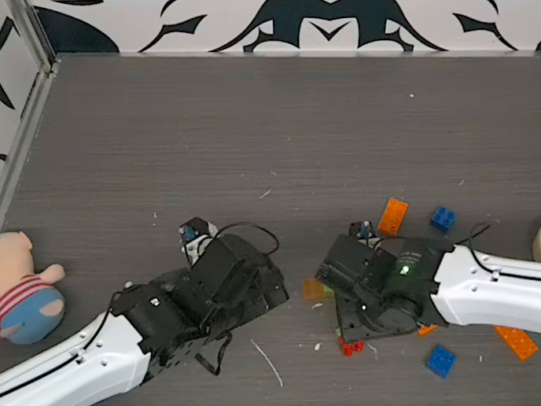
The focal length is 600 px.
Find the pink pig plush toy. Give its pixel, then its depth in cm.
(20, 301), 82.2 cm
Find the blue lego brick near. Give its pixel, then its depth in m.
(441, 359), 0.831 m
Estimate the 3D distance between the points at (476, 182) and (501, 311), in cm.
52.5
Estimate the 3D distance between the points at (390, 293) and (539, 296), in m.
0.14
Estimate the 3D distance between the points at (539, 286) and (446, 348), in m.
0.38
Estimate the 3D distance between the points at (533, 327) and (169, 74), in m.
0.90
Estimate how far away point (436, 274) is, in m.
0.58
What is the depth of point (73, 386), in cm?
50.0
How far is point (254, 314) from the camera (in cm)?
73.7
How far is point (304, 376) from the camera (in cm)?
84.0
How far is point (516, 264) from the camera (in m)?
0.55
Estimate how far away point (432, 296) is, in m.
0.57
